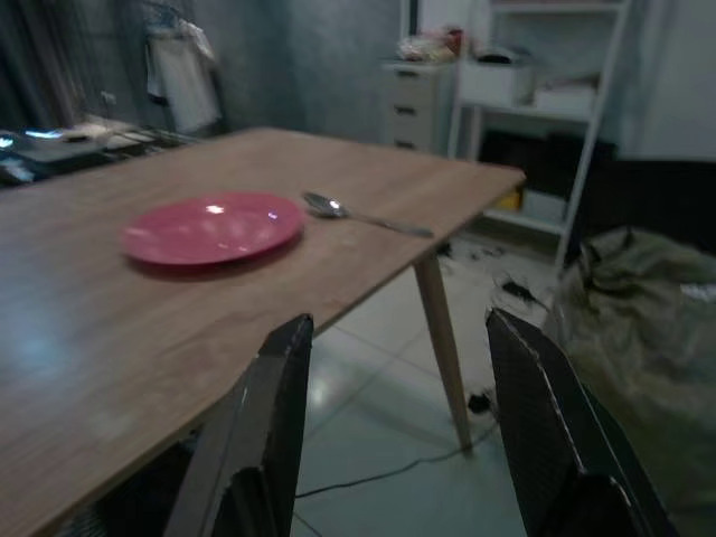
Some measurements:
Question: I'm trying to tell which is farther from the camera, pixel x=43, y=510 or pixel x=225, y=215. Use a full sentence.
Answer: Depth comparison of pixel x=43, y=510 and pixel x=225, y=215: the farther is pixel x=225, y=215.

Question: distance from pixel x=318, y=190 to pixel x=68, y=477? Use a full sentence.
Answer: The segment joining pixel x=318, y=190 and pixel x=68, y=477 has a length of 489 mm.

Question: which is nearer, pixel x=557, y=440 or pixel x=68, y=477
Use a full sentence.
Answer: The nearer to the camera, of pixel x=557, y=440 and pixel x=68, y=477, is pixel x=557, y=440.

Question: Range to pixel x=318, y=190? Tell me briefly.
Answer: Pixel x=318, y=190 has a depth from the camera of 683 mm.

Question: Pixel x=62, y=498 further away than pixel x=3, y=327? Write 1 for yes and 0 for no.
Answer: 0

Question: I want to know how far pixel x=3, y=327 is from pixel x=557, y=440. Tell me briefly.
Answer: The Euclidean distance from pixel x=3, y=327 to pixel x=557, y=440 measures 487 mm.

